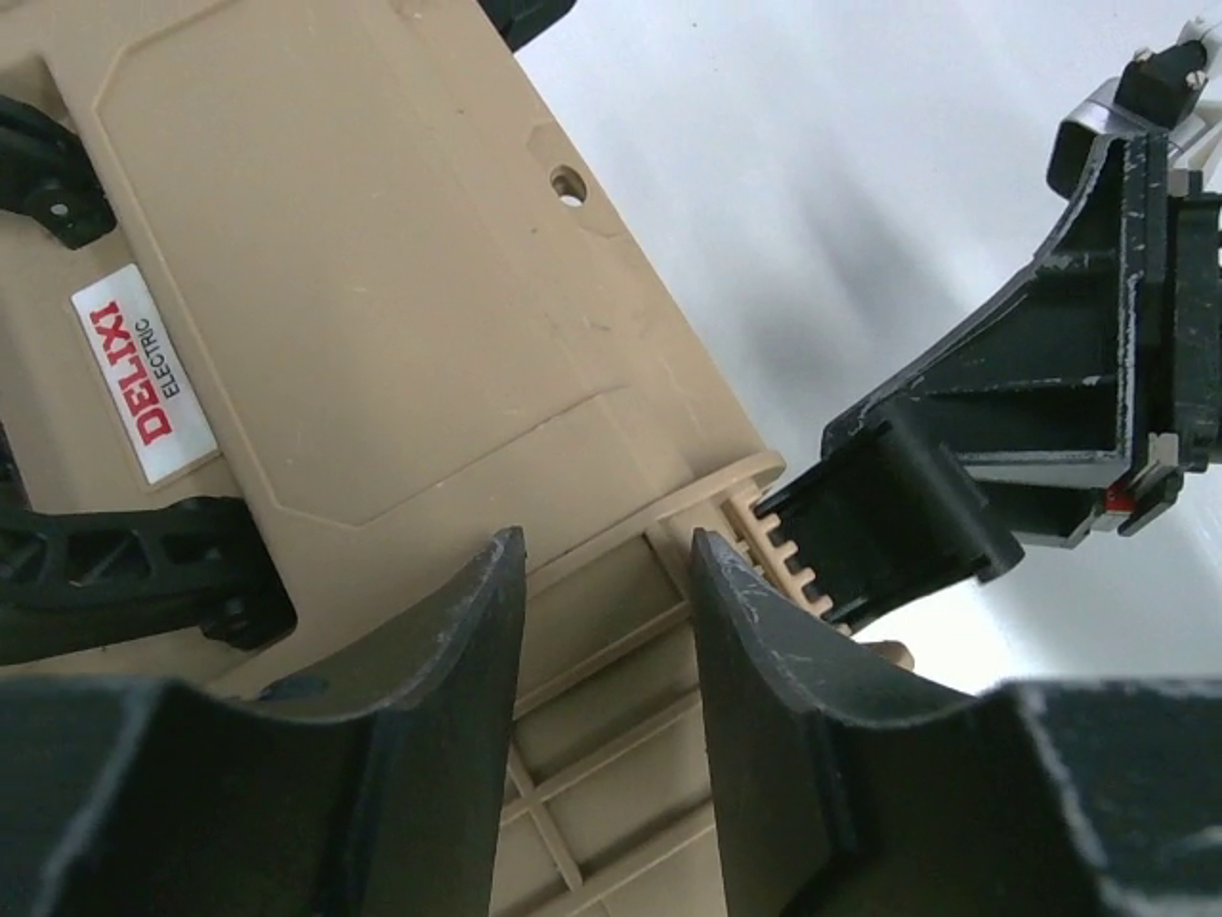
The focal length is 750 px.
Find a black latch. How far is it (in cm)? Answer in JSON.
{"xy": [48, 180], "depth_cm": 19.2}
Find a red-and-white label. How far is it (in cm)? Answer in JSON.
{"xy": [167, 428], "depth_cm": 18.5}
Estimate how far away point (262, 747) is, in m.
0.044
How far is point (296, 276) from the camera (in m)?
0.173
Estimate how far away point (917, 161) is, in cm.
41.1
